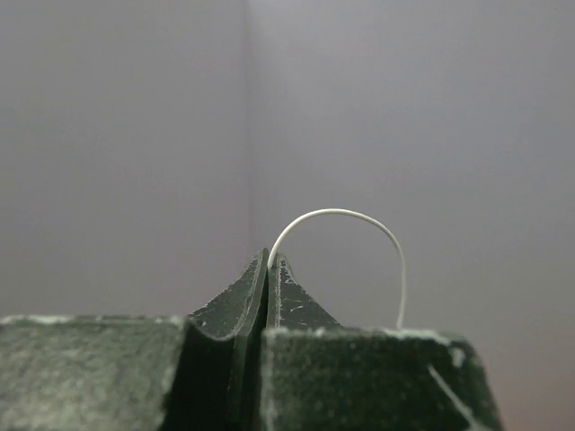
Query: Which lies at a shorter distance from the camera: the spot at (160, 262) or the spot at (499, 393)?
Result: The spot at (160, 262).
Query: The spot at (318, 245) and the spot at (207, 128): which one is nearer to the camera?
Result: The spot at (207, 128).
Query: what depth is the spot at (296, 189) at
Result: 0.601 meters.
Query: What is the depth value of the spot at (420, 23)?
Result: 0.460 meters.
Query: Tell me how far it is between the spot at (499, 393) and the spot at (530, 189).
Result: 0.398 meters.
